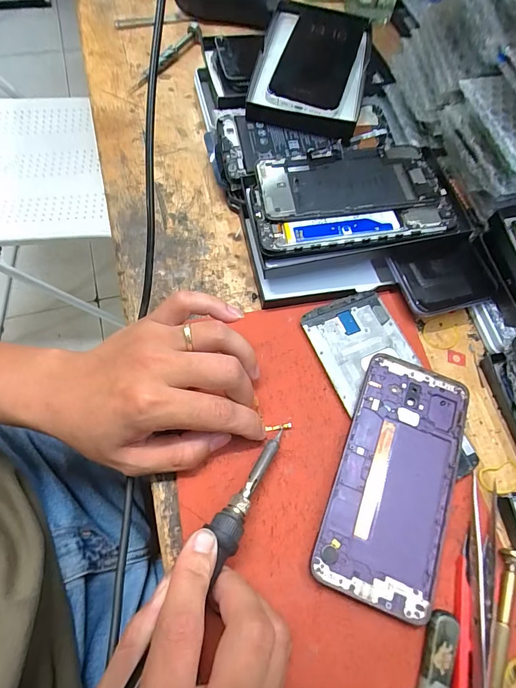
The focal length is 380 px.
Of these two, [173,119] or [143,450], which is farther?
[173,119]

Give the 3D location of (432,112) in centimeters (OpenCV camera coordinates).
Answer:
(14.9, -19.8, 32.5)

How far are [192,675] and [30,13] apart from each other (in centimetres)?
192.3

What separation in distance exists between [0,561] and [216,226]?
0.311 meters

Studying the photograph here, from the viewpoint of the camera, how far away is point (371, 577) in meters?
0.230

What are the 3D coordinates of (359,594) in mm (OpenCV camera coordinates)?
(61, 149, 226)

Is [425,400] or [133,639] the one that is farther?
[425,400]

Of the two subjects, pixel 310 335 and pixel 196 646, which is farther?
pixel 310 335

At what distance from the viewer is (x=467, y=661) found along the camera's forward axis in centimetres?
21.3

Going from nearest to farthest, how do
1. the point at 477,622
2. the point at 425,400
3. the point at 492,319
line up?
the point at 477,622
the point at 425,400
the point at 492,319

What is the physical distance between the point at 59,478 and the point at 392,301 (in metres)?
0.363

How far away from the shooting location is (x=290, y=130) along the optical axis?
1.107 feet

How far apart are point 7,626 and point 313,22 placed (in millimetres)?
552

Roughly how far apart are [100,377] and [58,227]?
554mm

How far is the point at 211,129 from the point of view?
36.7 centimetres

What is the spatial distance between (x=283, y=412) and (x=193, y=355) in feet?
0.272

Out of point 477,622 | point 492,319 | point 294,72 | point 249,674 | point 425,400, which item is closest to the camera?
point 249,674

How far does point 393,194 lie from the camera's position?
0.304 m

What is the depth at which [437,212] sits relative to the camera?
299 millimetres

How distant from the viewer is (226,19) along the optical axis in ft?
1.423

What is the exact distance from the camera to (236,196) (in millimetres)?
339

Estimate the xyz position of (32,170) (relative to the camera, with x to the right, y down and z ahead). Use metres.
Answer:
(-0.434, -0.333, 0.726)

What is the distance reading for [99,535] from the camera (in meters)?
0.377
